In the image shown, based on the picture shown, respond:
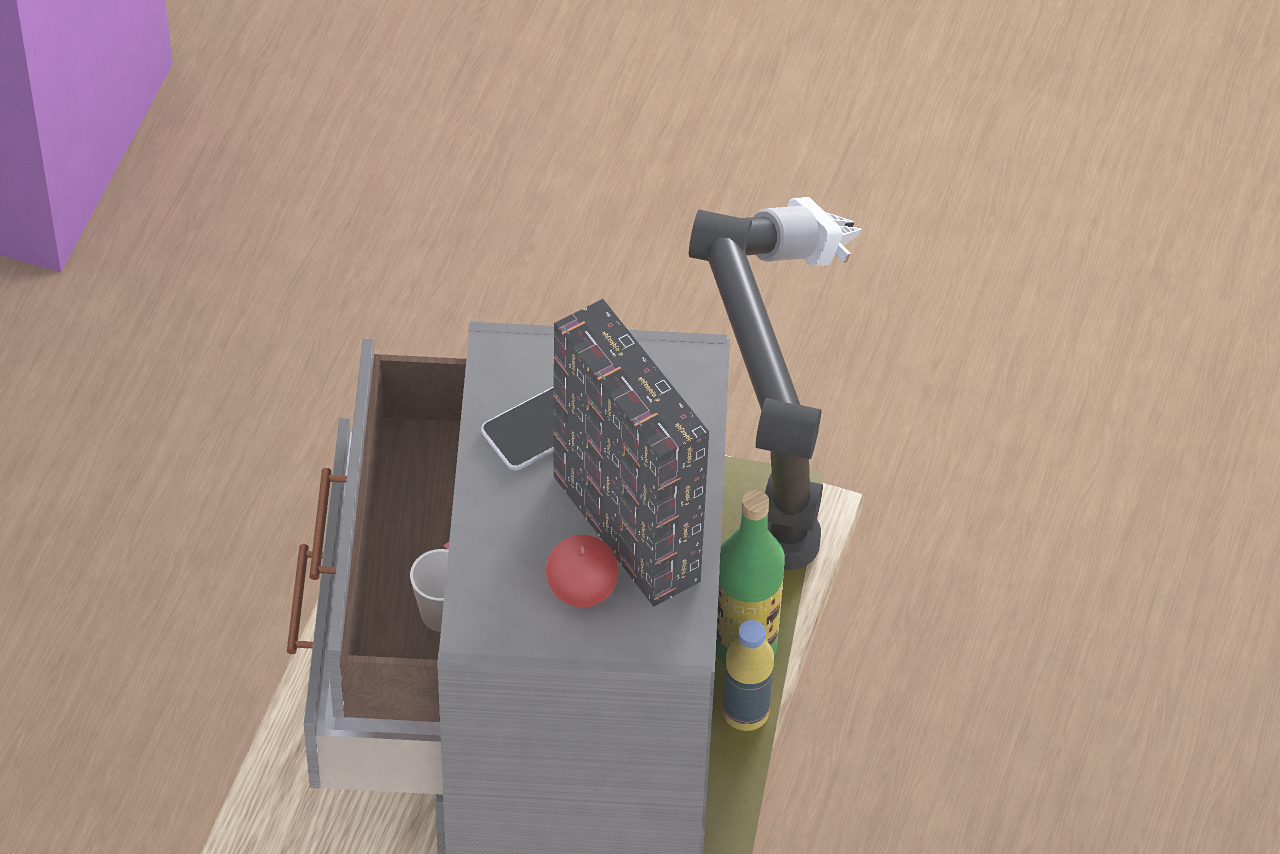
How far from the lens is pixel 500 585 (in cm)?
418.1

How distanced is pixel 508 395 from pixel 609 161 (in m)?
1.925

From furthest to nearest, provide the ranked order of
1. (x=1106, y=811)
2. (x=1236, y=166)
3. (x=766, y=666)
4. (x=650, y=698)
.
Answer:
1. (x=1236, y=166)
2. (x=1106, y=811)
3. (x=766, y=666)
4. (x=650, y=698)

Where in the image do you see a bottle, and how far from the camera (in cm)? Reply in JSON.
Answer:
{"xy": [750, 576], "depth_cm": 452.3}

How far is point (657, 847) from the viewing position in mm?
4416

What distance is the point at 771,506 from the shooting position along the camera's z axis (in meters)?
4.688

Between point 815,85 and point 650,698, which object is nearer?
point 650,698

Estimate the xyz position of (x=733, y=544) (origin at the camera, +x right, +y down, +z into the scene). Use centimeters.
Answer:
(10.6, 13.4, 451.9)

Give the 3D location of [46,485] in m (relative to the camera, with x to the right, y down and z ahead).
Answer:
(-0.871, 0.086, 5.833)

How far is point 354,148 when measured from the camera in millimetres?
6214

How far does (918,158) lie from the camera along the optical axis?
6.224 metres

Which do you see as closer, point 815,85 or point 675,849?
point 675,849

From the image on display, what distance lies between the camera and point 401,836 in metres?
4.544

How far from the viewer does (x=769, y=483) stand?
4693 mm

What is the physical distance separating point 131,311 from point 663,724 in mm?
2046

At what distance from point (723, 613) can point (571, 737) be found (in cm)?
42.4

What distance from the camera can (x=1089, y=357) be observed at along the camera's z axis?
6.005 m

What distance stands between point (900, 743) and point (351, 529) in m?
1.563
